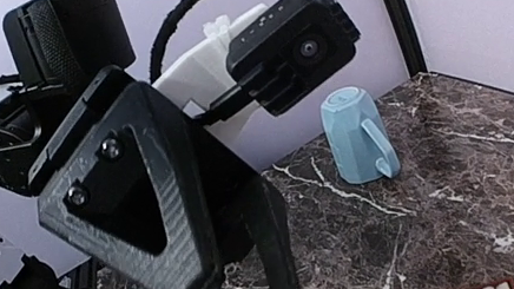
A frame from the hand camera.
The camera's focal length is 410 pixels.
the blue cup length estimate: 12.5 centimetres
